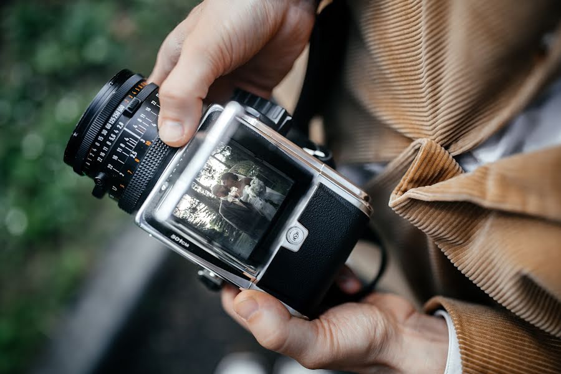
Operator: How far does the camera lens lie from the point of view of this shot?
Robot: That's 342 mm.
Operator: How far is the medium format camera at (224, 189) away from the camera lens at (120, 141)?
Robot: Looks like 69 mm.
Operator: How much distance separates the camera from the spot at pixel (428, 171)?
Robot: The depth is 316 mm.
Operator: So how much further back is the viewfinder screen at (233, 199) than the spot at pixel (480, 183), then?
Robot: The gap is 50 mm.
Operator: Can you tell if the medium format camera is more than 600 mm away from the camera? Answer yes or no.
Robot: No
